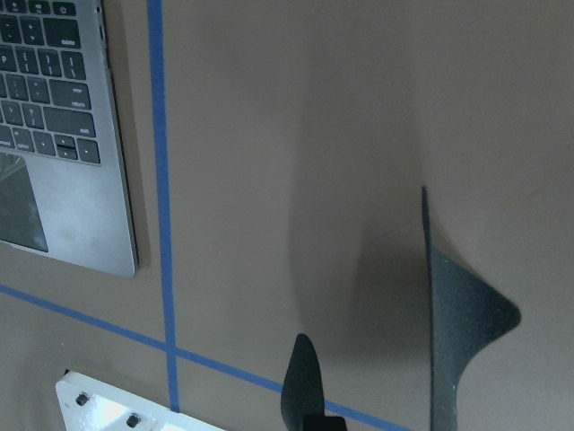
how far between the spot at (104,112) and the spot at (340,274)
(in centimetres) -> 18.4 centimetres
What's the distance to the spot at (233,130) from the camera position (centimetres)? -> 25.0 centimetres
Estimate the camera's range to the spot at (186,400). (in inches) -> 15.2 inches
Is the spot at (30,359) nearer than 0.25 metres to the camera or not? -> no
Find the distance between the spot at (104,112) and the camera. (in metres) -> 0.265 metres
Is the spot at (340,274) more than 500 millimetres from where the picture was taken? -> no
